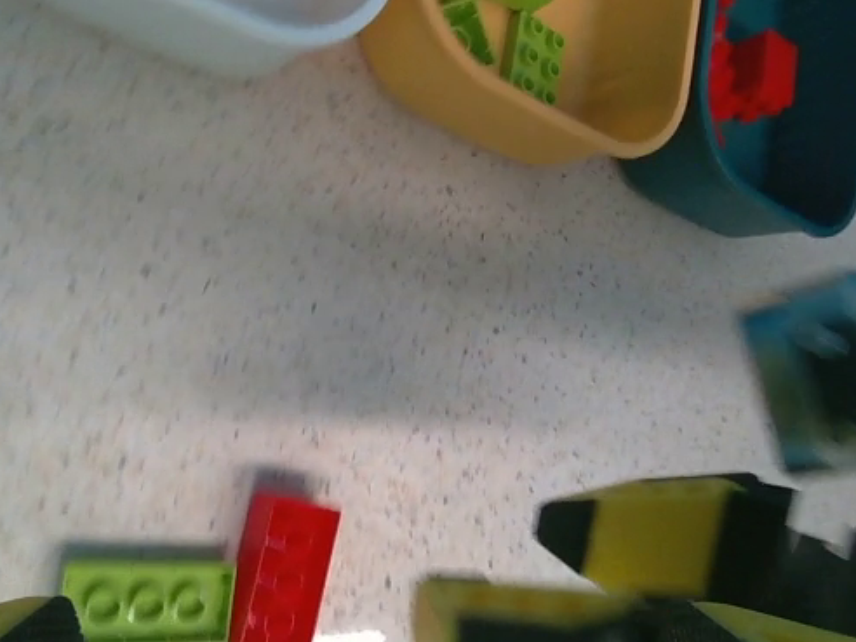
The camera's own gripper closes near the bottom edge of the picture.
### Suppose you drive the end effector forward by 10 centimeters. Would you still come up short of the white tub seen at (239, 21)? Write 1 for yes and 0 for no.
1

### Compared with the jaws, is the white tub on the left or the right?
left

### Tool frame: the white tub's up/down offset from the tool axis (centimeters)?
up 7.9 centimeters

